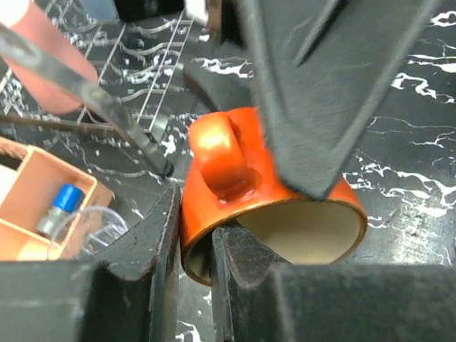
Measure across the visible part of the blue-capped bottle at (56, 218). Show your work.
True span ≈ 6.5 cm
Endpoints: (47, 237), (73, 186)
Span in the image = √((73 − 47)² + (237 − 186)²) = 57 px
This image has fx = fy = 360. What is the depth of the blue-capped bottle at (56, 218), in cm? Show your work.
Depth = focal length × true span / span in the image = 360 × 6.5 / 57 = 41.1 cm
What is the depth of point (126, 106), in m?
0.496
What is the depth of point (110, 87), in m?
0.521
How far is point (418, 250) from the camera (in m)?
0.329
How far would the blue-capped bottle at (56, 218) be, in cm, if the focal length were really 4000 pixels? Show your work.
Depth = focal length × true span / span in the image = 4000 × 6.5 / 57 = 456.1 cm
